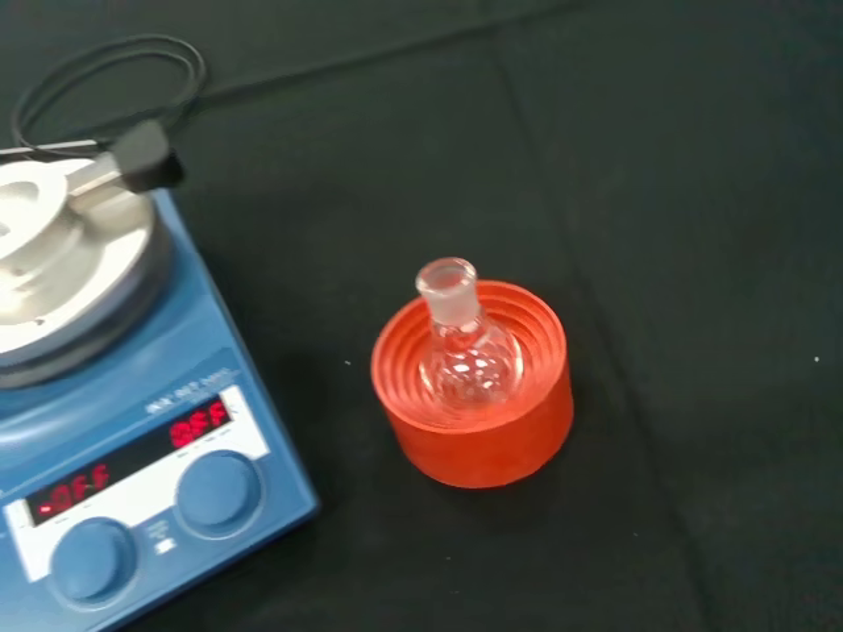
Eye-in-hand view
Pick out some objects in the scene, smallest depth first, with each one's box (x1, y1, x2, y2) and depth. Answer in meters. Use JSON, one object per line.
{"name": "red flask stand", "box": [371, 280, 573, 488], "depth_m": 0.367}
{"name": "clear glass flask", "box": [416, 258, 523, 408], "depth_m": 0.380}
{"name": "blue hotplate stirrer", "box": [0, 122, 317, 632], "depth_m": 0.389}
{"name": "black cable", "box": [11, 34, 208, 158], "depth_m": 0.715}

